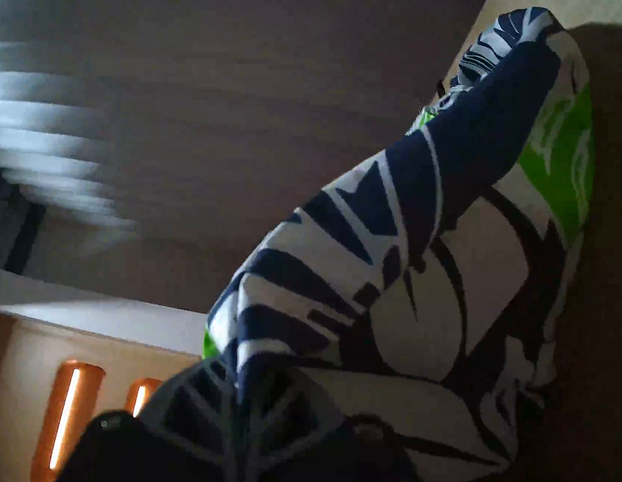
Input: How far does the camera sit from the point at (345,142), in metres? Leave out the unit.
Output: 1.428
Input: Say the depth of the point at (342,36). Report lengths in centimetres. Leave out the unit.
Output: 102.1
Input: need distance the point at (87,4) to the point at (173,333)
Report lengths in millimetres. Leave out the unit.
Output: 1274
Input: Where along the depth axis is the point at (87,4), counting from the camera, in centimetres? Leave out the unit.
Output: 92.8
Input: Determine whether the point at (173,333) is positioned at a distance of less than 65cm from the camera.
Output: No.
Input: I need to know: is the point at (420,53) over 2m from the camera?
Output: No.
